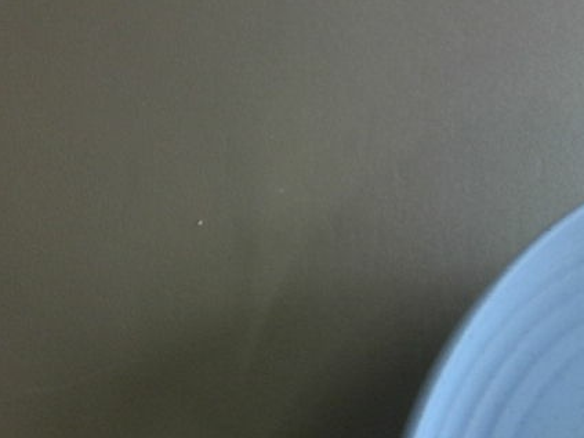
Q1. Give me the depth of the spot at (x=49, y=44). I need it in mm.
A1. 181mm

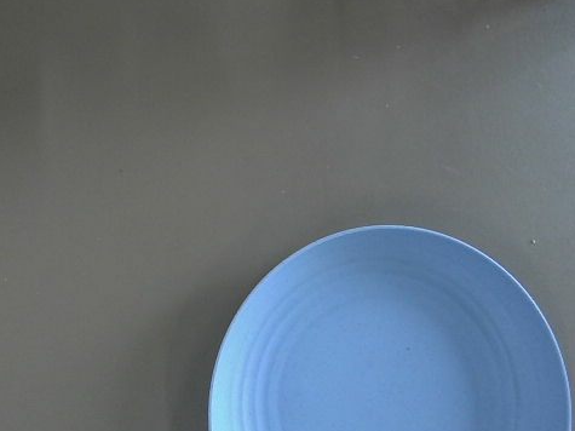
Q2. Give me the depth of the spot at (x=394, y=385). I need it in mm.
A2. 370mm

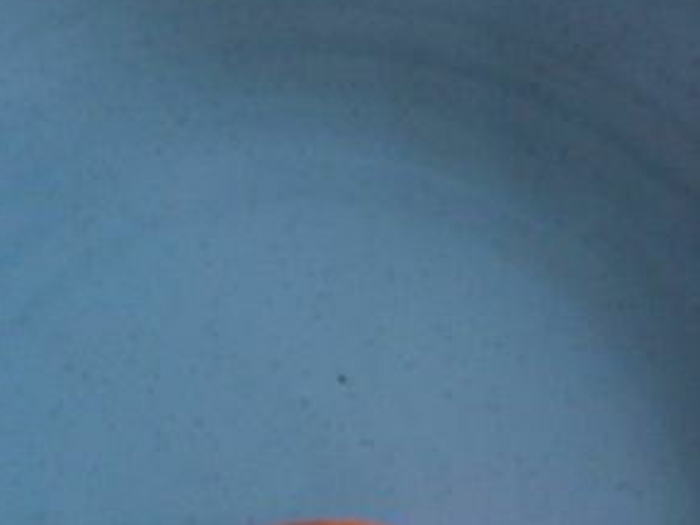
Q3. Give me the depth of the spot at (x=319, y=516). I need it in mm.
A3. 185mm

